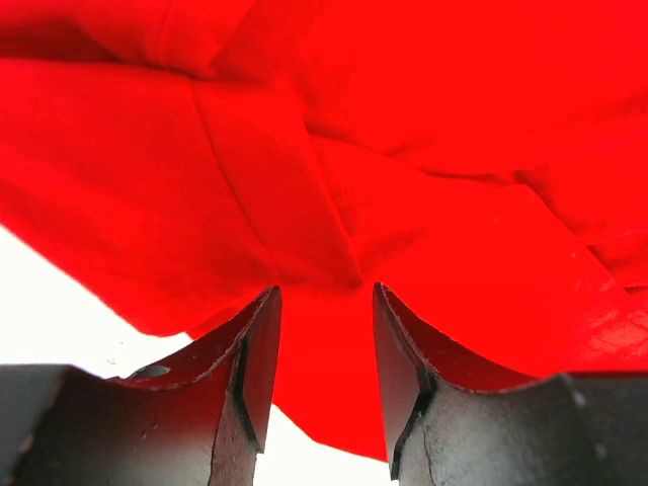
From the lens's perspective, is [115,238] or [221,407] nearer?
[221,407]

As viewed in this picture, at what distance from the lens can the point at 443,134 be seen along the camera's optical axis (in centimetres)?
13.3

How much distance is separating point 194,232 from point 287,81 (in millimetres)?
65

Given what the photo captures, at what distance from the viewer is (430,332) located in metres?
0.10

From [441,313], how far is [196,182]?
0.379 feet

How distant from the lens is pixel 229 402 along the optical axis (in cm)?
7.3

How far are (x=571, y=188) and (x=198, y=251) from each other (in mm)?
143

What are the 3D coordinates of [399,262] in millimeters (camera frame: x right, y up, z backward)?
(28, -7, -160)

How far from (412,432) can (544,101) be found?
110 millimetres

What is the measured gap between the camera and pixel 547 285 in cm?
16.4

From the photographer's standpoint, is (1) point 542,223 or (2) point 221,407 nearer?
(2) point 221,407

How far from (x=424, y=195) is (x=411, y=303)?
2.04 inches

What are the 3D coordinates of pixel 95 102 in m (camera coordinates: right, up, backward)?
(-0.068, 0.041, -0.115)

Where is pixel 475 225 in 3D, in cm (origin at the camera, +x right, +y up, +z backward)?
(5.6, 0.7, -15.1)

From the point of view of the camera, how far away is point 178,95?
0.12 metres

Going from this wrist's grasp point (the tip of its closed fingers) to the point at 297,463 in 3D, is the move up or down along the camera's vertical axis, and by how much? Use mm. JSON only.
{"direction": "down", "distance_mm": 130}

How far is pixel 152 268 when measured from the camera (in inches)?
6.10

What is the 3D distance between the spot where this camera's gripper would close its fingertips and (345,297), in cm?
2.2

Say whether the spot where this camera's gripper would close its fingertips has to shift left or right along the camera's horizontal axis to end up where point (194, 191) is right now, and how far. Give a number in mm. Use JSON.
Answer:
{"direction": "left", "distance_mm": 45}

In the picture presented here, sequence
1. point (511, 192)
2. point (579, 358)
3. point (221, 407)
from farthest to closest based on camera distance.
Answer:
point (579, 358)
point (511, 192)
point (221, 407)

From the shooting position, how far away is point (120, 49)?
11.1 centimetres

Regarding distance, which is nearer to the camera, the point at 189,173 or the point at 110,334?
the point at 189,173

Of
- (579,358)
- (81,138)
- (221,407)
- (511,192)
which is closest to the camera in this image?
(221,407)

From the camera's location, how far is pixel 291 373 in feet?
0.61

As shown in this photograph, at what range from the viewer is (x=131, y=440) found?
0.04 metres

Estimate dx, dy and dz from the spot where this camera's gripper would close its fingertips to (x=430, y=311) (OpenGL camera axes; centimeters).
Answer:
(4.6, -1.1, -2.6)

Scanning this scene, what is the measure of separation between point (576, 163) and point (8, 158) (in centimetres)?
19.0
